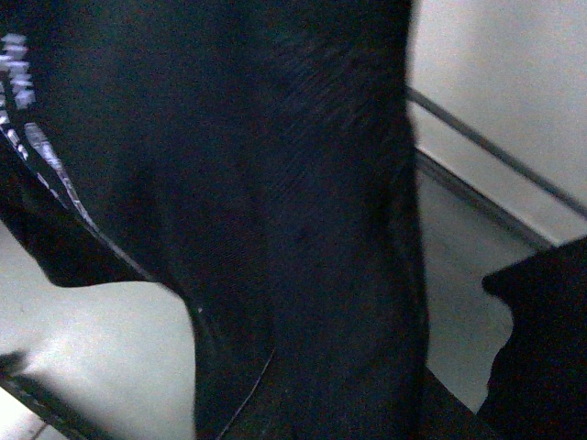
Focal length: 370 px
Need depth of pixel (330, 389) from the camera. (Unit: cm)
It's about 6.3 cm away.

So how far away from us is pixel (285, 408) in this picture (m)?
Roughly 0.061 m from the viewpoint.

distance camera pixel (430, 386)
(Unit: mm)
Estimated at 63 mm.

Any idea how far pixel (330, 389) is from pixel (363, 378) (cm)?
0.6 cm

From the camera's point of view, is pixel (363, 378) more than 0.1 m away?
Nope.

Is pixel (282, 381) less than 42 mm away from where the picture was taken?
Nope.

